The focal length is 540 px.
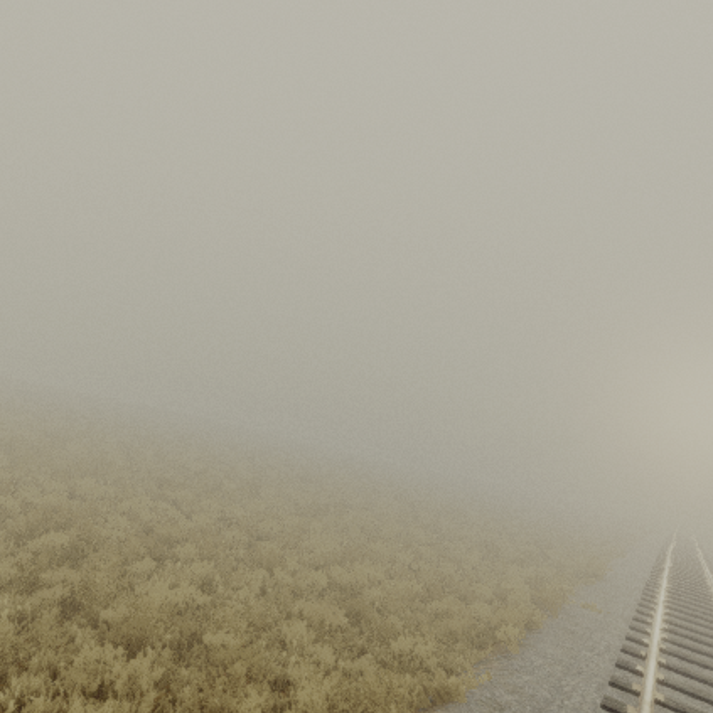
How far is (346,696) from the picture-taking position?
228 inches

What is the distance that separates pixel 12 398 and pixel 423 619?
98.5 feet

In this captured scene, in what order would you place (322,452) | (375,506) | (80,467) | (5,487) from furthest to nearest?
(322,452)
(375,506)
(80,467)
(5,487)

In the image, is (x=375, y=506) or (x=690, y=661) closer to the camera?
(x=690, y=661)

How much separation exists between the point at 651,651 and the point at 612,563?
50.0ft

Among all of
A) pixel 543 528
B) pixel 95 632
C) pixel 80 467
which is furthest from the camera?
pixel 543 528

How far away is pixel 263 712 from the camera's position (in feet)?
18.4

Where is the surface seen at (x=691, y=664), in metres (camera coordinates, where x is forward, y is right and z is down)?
(9.90, 6.08, 5.70)

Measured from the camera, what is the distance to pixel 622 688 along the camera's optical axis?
303 inches

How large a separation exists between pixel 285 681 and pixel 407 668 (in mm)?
1881

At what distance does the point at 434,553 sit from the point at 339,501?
6742 mm

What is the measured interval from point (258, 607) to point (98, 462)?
12.1 meters

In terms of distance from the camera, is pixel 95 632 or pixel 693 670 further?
pixel 693 670

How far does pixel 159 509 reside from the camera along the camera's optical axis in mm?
12712

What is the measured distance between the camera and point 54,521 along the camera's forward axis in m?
9.46

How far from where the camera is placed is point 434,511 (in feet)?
80.4

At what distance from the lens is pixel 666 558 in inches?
1082

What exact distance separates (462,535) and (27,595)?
15841 mm

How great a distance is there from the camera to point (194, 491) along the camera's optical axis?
51.0 ft

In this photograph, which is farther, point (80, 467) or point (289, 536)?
point (80, 467)

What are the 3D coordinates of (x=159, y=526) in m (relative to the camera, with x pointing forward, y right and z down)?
(10.42, -3.98, 3.48)

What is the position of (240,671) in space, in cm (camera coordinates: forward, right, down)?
(546, -124, 336)
